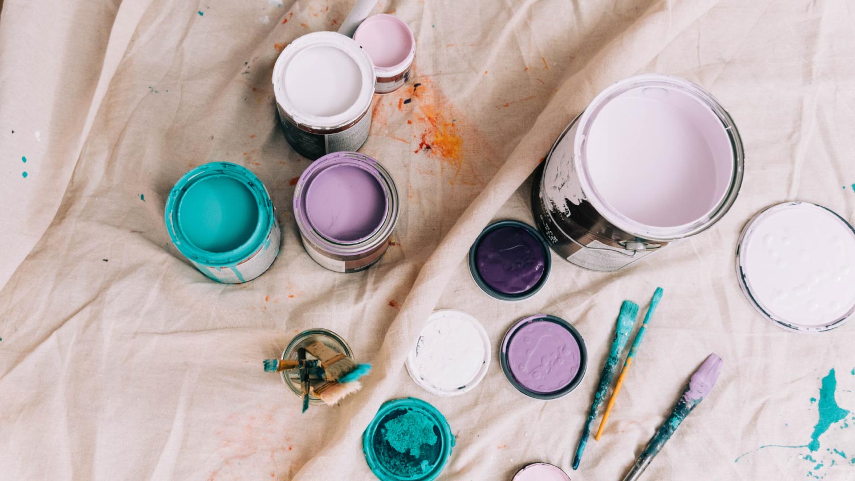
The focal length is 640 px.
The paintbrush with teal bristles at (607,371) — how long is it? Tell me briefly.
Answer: Roughly 201 mm at its longest.
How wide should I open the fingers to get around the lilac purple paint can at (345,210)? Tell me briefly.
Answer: 108 mm, roughly.
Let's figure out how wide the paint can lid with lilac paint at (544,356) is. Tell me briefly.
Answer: About 100 mm across.
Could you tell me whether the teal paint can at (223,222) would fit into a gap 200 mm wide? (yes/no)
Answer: yes
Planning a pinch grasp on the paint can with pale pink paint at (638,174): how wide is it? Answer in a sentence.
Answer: That'd be about 162 mm.
